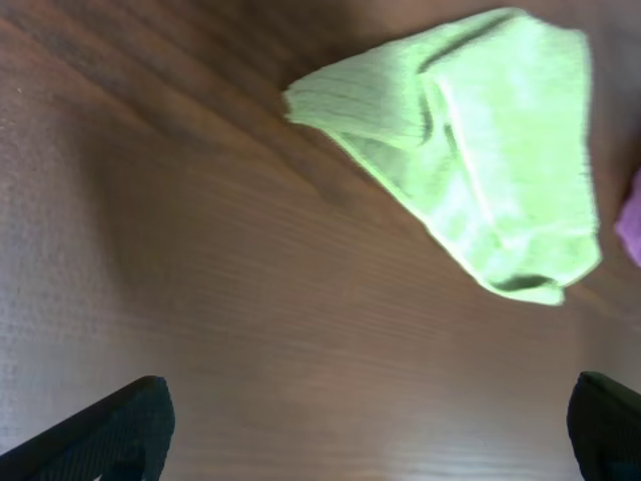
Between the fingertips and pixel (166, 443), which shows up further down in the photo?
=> Pixel (166, 443)
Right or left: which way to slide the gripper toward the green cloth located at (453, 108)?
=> Right
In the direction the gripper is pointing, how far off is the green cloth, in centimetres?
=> Approx. 18.7 cm
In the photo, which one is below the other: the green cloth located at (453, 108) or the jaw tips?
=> The jaw tips
